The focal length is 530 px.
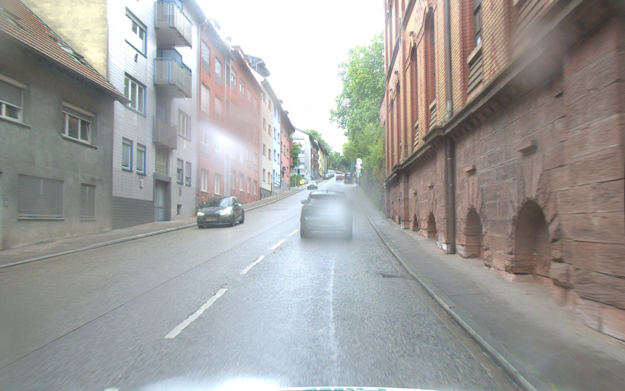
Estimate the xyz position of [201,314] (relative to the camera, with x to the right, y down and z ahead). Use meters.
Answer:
(-1.48, 1.48, 6.70)

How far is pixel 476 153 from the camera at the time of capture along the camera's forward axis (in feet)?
36.1

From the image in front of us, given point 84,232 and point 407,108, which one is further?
point 407,108

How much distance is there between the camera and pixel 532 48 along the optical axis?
6953 mm

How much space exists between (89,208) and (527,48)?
17010mm

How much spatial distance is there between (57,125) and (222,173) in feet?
74.9

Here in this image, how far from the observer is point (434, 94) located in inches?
664

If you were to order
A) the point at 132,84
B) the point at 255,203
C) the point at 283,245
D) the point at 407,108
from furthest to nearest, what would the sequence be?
the point at 255,203 → the point at 132,84 → the point at 407,108 → the point at 283,245

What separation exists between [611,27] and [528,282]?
438cm

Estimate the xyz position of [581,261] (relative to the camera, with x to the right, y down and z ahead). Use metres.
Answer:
(2.97, 0.74, 5.91)

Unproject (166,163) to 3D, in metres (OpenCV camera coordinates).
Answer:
(-8.14, -1.48, 28.26)

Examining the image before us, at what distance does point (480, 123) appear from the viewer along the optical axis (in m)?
10.5

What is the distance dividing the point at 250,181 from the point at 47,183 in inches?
1407

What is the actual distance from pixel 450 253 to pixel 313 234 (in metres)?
5.71

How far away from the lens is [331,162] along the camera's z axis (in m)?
17.4

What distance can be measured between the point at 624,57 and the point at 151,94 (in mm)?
23829

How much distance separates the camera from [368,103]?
249 ft

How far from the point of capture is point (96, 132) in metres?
20.2

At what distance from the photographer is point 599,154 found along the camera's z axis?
5.44m

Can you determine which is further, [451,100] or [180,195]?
[180,195]

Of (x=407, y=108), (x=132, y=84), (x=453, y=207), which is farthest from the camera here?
(x=132, y=84)

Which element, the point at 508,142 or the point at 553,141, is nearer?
the point at 553,141

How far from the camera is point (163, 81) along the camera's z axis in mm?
26228
